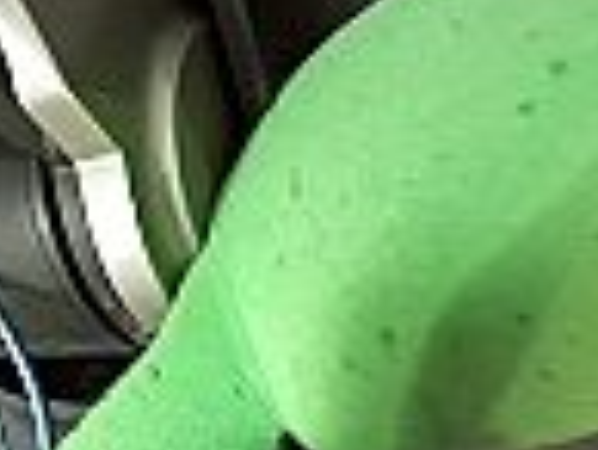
Which one is more distant from the lens: point (83, 225) or point (212, 101)? Point (212, 101) sits farther back.
Camera distance of point (83, 391) in inches? Maybe 10.5 inches.
In this image, is point (33, 9) over 7 inches away from the camera? nope
At what distance from the camera does point (46, 311) appear in inches? Roughly 6.4 inches.
Let me know the depth of point (200, 200). Report lengths in inches. The depth is 6.2 inches.
Point (77, 329) from point (33, 9), distance in inches? The distance is about 3.9 inches.
Range to point (77, 329) in inches? Close to 6.6 inches.
Tell me how far it is between point (83, 225) and point (200, 200). Report lengths in inches. Roughly 1.3 inches.
